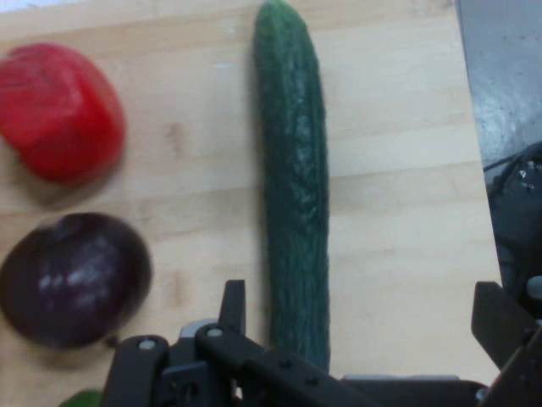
* **depth order the wooden cutting board near (398,213) vs the point at (46,247) - farther:** the wooden cutting board near (398,213)
* **the long dark green cucumber near (294,169) distance to camera:** 28.8 cm
* **dark purple round fruit pixel:** (77,281)
* **the red pepper z-depth:** 27.2 cm
